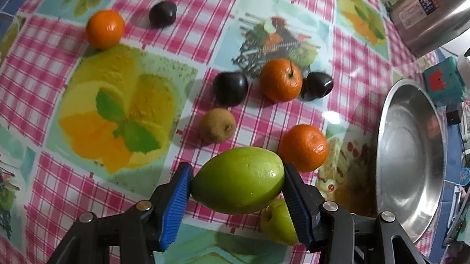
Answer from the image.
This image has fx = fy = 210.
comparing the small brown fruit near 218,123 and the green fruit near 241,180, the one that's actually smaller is the small brown fruit.
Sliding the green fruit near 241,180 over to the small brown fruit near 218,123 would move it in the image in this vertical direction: up.
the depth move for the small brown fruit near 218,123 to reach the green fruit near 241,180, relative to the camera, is closer
